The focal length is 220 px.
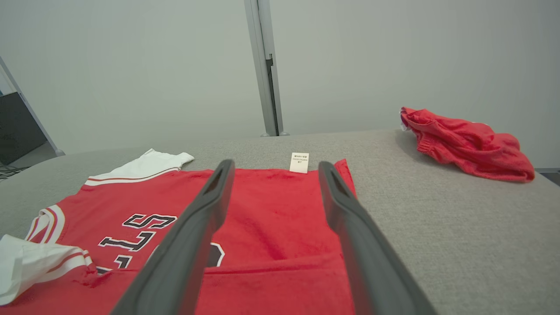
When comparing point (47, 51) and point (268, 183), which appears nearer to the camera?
point (268, 183)

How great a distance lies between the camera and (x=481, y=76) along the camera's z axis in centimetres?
60.7

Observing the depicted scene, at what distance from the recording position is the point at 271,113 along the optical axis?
75.4cm

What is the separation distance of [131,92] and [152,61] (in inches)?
6.08

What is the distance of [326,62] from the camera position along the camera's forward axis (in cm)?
64.9

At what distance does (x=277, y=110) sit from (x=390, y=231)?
0.594 meters

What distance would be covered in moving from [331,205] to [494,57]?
825 mm

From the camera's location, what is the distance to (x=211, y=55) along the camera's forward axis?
26.67 inches

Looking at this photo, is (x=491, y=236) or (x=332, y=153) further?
(x=332, y=153)

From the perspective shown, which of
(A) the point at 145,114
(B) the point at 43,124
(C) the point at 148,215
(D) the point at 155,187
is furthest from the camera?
(B) the point at 43,124

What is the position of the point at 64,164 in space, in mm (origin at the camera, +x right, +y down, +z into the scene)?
(-531, 23, 508)

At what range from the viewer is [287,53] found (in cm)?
65.1

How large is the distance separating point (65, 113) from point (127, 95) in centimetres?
33.8

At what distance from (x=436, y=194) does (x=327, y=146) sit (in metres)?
0.185

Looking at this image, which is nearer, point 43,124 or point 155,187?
point 155,187

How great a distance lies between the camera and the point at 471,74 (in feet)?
1.998

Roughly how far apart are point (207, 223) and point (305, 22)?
0.673m

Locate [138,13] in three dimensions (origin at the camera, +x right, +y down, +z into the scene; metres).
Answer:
(-0.434, -0.437, 0.639)

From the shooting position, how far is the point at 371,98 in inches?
26.87

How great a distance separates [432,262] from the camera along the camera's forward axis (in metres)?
0.187

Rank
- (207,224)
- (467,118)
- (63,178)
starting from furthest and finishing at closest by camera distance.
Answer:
1. (467,118)
2. (63,178)
3. (207,224)

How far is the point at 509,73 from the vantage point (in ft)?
1.940

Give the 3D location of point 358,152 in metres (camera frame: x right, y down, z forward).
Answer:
(0.135, -0.005, 0.362)
